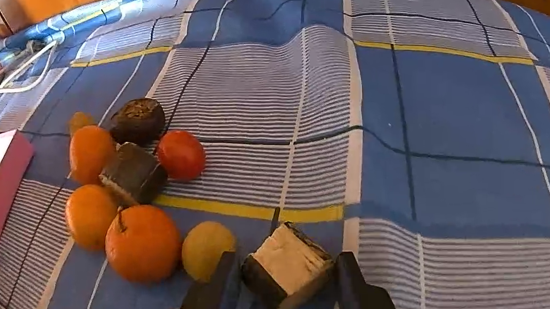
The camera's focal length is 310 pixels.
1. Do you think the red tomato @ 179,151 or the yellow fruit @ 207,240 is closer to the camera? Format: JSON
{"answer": "yellow fruit"}
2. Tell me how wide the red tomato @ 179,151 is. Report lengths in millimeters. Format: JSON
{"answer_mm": 24}
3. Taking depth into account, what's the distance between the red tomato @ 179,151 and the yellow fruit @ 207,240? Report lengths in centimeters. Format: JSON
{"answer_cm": 5.7}
